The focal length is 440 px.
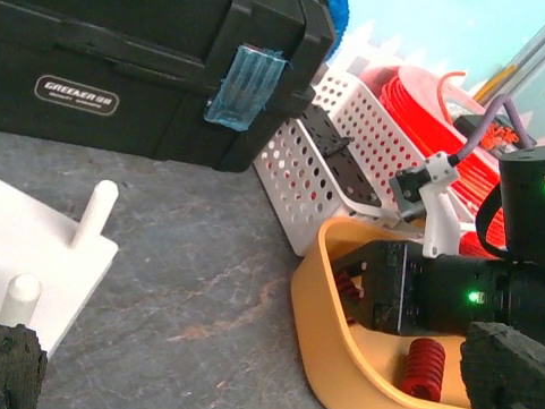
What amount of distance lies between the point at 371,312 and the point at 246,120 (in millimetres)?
193

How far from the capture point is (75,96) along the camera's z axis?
1.114ft

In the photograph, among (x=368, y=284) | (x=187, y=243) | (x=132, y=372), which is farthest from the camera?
(x=187, y=243)

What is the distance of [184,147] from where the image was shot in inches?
16.63

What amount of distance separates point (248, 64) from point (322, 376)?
0.247 meters

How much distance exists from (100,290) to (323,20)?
28.0 centimetres

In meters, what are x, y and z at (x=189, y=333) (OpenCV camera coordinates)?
(-0.057, 0.089, 0.301)

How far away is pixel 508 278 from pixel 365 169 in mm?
346

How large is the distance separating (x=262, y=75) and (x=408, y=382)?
0.908 ft

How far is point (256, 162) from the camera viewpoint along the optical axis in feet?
1.596

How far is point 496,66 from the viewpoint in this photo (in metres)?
0.813

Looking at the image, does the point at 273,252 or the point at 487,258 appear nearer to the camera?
the point at 487,258

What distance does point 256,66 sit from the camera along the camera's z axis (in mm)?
365

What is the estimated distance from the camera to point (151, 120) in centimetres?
38.2

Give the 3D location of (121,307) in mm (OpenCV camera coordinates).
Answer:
(-100, 68, 288)

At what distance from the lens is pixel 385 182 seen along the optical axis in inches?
22.78

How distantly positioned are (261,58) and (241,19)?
0.034 metres

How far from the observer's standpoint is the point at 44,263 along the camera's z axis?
26.4 centimetres

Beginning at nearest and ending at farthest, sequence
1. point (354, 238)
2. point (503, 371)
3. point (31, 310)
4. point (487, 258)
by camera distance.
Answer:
point (503, 371)
point (31, 310)
point (487, 258)
point (354, 238)

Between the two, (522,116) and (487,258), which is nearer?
(487,258)

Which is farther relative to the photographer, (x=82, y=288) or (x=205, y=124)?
(x=205, y=124)

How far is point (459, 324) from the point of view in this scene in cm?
29.3

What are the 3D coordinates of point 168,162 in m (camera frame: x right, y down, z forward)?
(-0.101, -0.041, 0.427)
